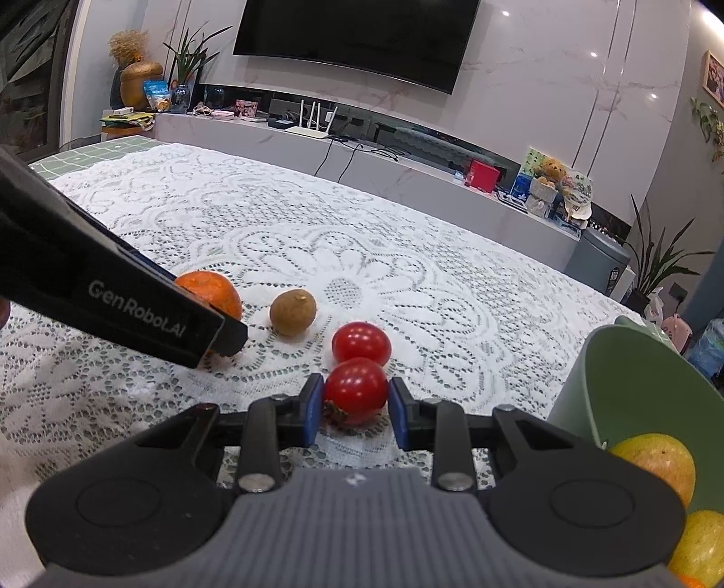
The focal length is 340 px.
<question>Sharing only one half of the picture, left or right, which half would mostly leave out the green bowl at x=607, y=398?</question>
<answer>Left.</answer>
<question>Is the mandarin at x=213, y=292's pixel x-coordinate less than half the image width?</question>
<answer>Yes.</answer>
